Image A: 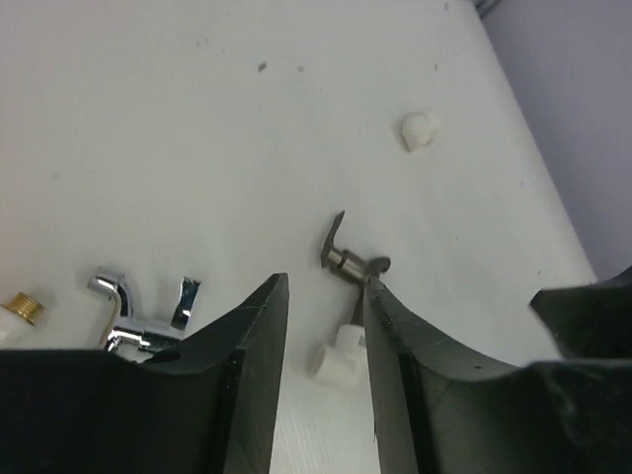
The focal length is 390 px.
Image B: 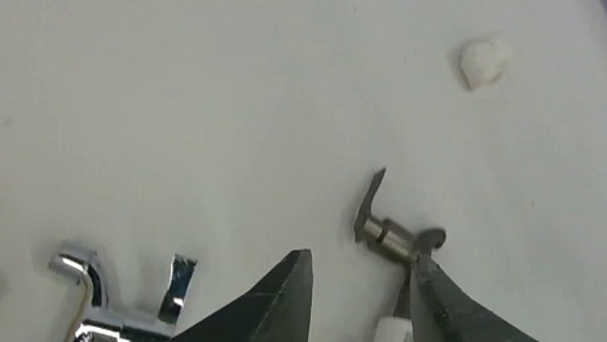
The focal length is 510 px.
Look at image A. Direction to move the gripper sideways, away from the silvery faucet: right.
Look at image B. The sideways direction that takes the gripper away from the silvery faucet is right.
